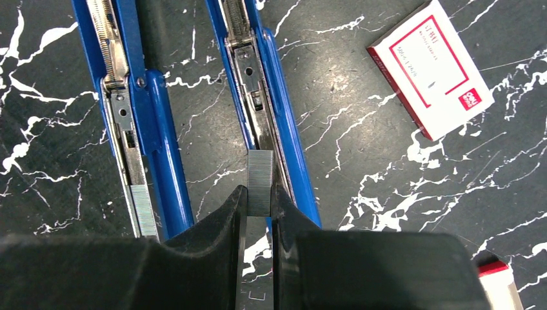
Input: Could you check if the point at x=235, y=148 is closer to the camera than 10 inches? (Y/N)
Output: Y.
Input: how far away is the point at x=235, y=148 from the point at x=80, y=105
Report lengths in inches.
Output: 4.2 inches.
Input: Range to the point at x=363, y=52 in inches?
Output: 6.5 inches.
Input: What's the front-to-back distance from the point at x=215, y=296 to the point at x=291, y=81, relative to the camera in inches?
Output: 4.3 inches.
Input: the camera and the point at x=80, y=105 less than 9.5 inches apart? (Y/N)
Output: Y.
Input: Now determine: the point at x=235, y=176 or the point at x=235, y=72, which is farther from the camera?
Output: The point at x=235, y=176.
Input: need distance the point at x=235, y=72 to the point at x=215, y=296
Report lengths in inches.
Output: 4.4 inches.
